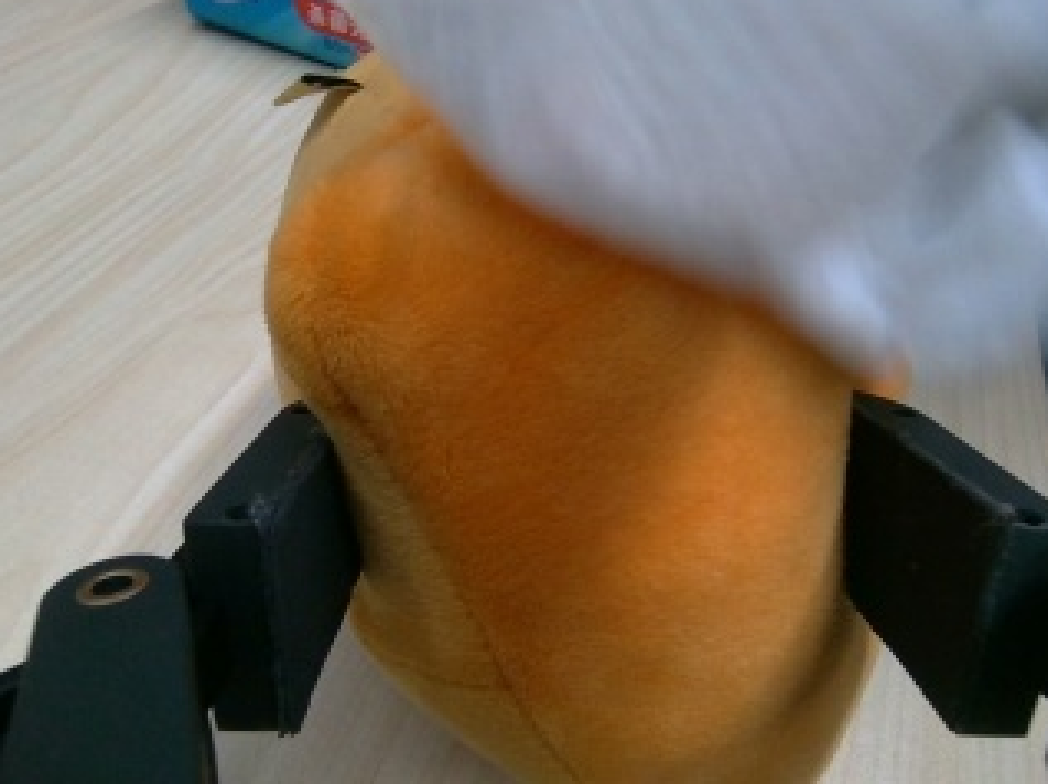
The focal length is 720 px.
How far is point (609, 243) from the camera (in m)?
0.070
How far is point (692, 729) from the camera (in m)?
0.077
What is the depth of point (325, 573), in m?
0.081
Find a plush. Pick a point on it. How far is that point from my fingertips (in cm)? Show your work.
Where the fingertips would meet: pixel (590, 435), depth ≈ 11.4 cm
Plush: pixel (580, 411), depth ≈ 7.2 cm
Ahead = object depth - fingertip depth = 7.2 - 11.4 = -4.2 cm
Right of the fingertips ≈ -0.4 cm
Down from the fingertips ≈ -0.5 cm
Distance = sqrt(ahead^2 + right^2 + down^2) = sqrt((-4.2)^2 + (-0.4)^2 + (-0.5)^2) = 4.2 cm
